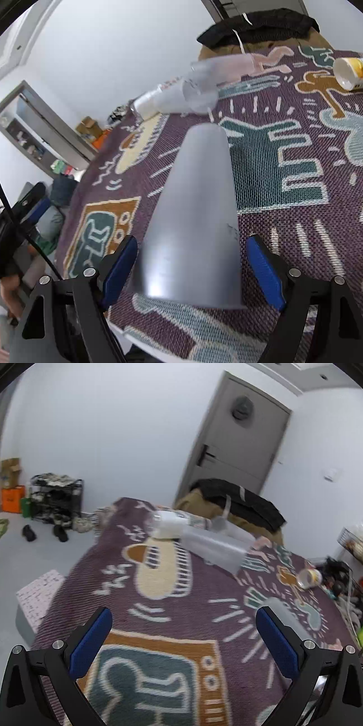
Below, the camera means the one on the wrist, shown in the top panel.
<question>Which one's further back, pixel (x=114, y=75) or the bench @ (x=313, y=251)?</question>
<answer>Pixel (x=114, y=75).</answer>
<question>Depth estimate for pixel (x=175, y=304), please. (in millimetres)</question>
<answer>Roughly 139 mm.</answer>
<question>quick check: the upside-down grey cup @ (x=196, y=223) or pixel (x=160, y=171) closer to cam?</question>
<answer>The upside-down grey cup @ (x=196, y=223).</answer>
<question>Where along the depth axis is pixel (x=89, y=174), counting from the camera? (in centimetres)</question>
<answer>Roughly 39.2 cm.</answer>
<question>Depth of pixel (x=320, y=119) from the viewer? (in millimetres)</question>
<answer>Roughly 171 mm.</answer>
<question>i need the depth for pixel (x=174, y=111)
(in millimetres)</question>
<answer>Roughly 368 mm.</answer>
